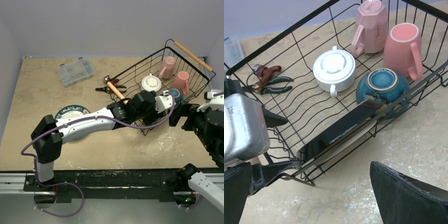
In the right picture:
Operator: Relative to the hand, does the white cup @ (x=334, y=69) fall on the left or right?
[A] left
[B] right
Robot: [B]
Operator: What is the projected distance from the fingertips to the white cup @ (x=334, y=69) along the approach direction?
[A] 70 centimetres
[B] 35 centimetres
[C] 139 centimetres
[D] 278 centimetres
Robot: [B]
Operator: from the fingertips, is the rack @ (x=304, y=109) under 20 centimetres away
[A] Yes
[B] No
Robot: [B]
